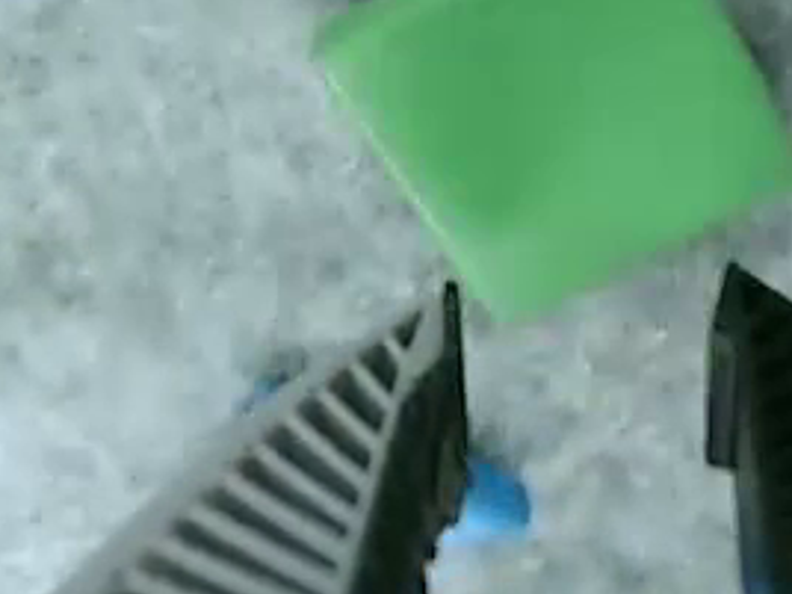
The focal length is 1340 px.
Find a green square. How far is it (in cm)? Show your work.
Pixel: (557, 84)
Endpoints: (399, 188), (725, 13)
Span in pixels = √((725 − 399)² + (188 − 13)²) = 370 px
Actual span ≈ 3.8 cm
Depth = focal length × actual span ÷ span in pixels = 1340 × 3.8 ÷ 370 = 13.8 cm
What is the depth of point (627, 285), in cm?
14.6
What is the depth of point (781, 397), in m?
0.105
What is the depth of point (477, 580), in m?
0.170
